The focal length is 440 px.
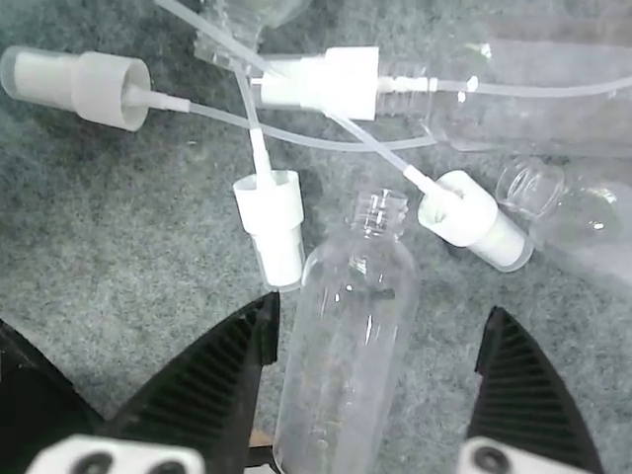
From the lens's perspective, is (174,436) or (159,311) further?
(159,311)

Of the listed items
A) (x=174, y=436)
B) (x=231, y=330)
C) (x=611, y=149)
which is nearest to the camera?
(x=174, y=436)

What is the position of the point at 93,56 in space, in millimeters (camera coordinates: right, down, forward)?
(-75, -59, 145)

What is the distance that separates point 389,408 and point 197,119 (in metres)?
0.141

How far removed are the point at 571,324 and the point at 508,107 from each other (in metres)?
0.095

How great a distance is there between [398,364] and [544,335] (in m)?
0.063

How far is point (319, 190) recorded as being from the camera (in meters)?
0.171

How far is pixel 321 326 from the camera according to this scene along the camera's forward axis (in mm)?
183

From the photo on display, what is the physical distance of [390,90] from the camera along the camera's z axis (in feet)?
0.477

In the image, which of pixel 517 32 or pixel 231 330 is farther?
pixel 517 32

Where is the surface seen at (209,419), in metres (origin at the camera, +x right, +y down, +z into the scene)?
(-0.023, 0.036, 0.088)

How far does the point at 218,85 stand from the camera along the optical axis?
0.532 feet

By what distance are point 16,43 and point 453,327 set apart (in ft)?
0.646

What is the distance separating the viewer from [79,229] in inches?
6.88

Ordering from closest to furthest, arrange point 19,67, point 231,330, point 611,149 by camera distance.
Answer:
point 231,330, point 19,67, point 611,149

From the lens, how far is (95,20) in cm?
15.6

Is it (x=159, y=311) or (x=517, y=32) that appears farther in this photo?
(x=159, y=311)

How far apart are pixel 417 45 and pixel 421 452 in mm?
170

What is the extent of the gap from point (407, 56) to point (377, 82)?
1.03 inches

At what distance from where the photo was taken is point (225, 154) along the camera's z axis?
0.553ft

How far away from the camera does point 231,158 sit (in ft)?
0.554

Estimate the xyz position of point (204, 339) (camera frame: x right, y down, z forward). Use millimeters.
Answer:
(-30, 25, 110)

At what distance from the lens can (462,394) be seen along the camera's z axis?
0.193 meters
